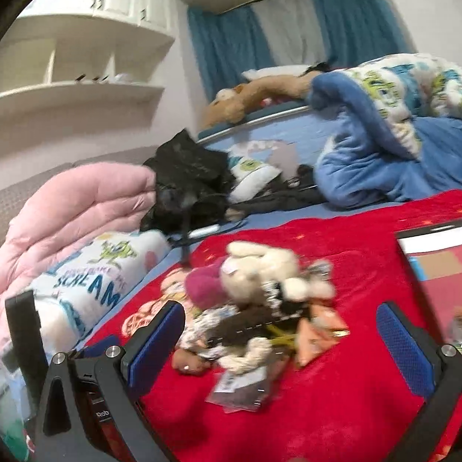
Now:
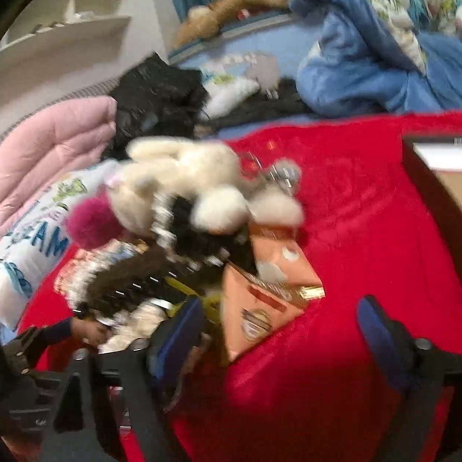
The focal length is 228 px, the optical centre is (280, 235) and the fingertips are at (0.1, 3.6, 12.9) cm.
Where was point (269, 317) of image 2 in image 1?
[321, 344]
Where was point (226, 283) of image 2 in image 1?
[300, 327]
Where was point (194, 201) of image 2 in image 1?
[280, 284]
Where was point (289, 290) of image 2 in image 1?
[330, 332]
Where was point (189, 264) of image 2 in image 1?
[281, 317]
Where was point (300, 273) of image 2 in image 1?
[335, 323]
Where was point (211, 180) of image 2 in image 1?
[287, 273]
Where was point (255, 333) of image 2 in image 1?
[315, 351]
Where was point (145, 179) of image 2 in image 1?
[252, 271]
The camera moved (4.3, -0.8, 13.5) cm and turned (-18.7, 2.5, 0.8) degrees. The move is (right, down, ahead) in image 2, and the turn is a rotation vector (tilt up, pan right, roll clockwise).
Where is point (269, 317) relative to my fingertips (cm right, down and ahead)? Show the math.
In image 1: (321, 344)
Lens distortion: too large to triangulate
Estimated depth ≈ 12.8 cm
Right of the camera ≈ -0.6 cm
Down from the camera ≈ 4.8 cm
From the fingertips = (right, down, depth) − fingertips = (-0.6, 4.8, 12.8) − (0.1, 3.6, 12.9) = (-0.7, 1.2, -0.1) cm
Between the fingers? maybe
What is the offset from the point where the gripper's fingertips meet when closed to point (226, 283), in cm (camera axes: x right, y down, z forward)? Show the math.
In image 1: (300, 327)
Lens distortion: too large to triangulate
Estimated depth ≈ 12.2 cm
Right of the camera ≈ -3.0 cm
Down from the camera ≈ 2.7 cm
From the fingertips = (right, down, depth) − fingertips = (-3.0, 2.7, 12.2) − (0.1, 3.6, 12.9) = (-3.1, -0.9, -0.7) cm
Between the fingers? maybe
